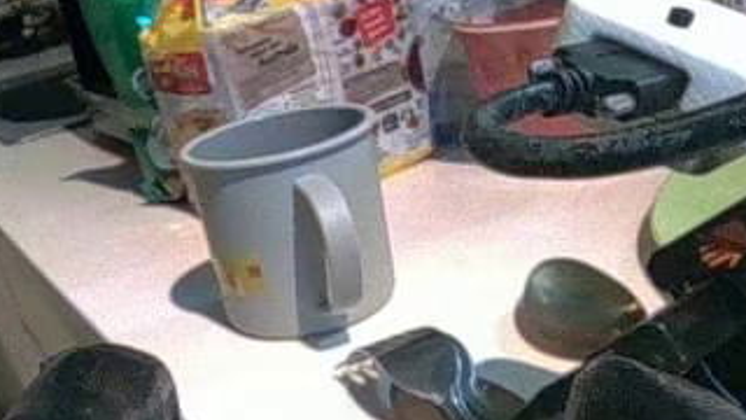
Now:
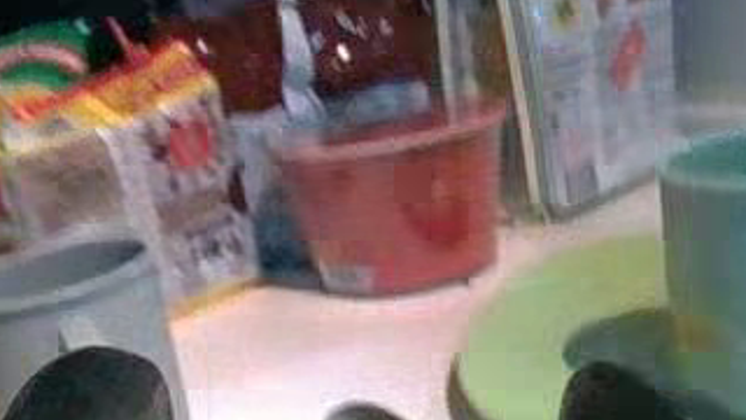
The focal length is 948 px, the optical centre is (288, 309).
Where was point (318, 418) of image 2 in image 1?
[517, 274]
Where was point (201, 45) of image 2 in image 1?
out of view
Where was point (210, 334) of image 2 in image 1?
[394, 202]
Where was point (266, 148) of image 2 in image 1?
[445, 23]
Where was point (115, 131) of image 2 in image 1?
[307, 7]
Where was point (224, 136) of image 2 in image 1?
[406, 12]
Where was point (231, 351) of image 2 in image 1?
[418, 216]
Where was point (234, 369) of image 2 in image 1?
[424, 233]
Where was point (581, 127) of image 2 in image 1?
out of view
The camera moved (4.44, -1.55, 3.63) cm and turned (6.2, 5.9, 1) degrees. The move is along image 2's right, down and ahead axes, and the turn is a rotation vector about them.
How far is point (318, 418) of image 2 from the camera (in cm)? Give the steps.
Match in image 1: (517, 274)
Lens distortion: small
Corrected for the turn = (517, 274) rotated by (-6.2, -5.9, -1) degrees = (416, 373)
Shift in x = 416 - 318 = 98 px
Pixels from centre = 416 - 288 = 128 px
Depth = (focal length * move right - pixels from centre * move ahead) / shift = (948 * 4.44 - 128 * 3.63) / 98 = (4209.12 - 464.64) / 98 = 3744.48 / 98 = 38.2 cm
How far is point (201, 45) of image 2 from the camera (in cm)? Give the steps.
Match in image 1: out of view, so can't triangulate
Depth by eye ~ 55.9 cm
